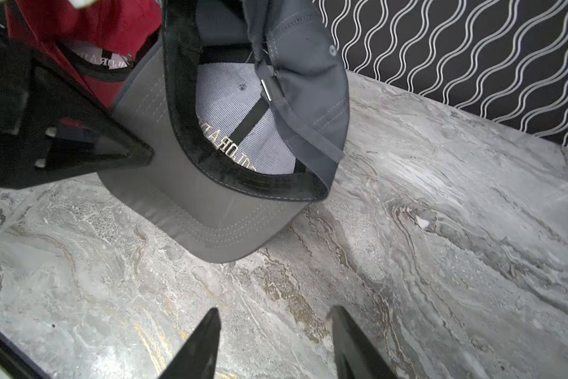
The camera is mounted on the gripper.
Are the gripper's fingertips right or left of the strap located at <258, 110> from this viewpoint?

Right

Along the horizontal axis, is the end effector left of the cap located at <238, 111>?

No

If the goal is to widen the gap to the strap located at <258, 110>, should the gripper travel up or down in the image?

Down

